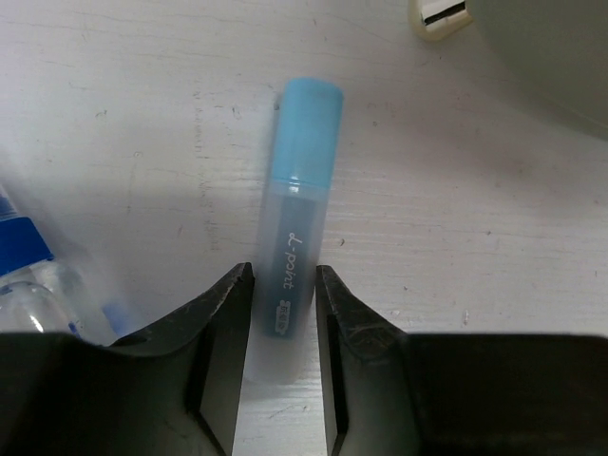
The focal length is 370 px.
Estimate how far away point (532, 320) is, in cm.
17.8
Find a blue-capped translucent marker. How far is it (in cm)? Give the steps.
Location: (292, 220)
Opposite edges: (266, 382), (315, 80)
Apparent size = √((315 − 266)² + (382 − 80)²) = 306 px
True size ≈ 12.0 cm
Depth = focal length × true size ÷ apparent size = 370 × 12.0 ÷ 306 = 14.5 cm
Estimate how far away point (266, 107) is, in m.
0.154
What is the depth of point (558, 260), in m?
0.181
